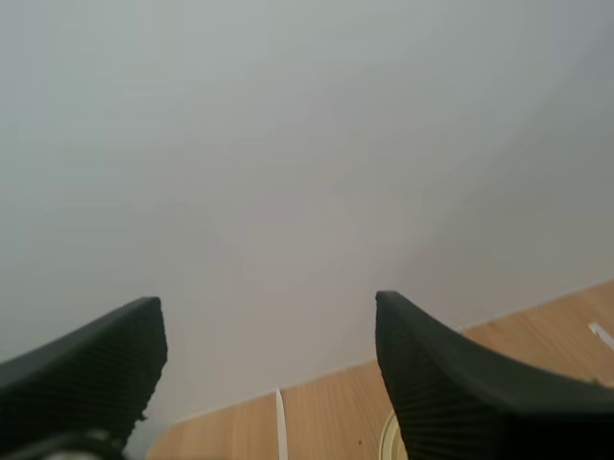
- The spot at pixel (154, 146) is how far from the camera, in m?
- Roughly 0.361 m.
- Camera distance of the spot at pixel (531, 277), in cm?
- Roughly 52.4 cm.
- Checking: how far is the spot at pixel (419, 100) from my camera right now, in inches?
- Roughly 14.7 in.
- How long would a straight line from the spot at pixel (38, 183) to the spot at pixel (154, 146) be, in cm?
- Roughly 12.3 cm.
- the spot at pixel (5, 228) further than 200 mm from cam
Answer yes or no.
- Yes.
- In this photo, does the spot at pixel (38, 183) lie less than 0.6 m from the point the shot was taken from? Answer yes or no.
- Yes.
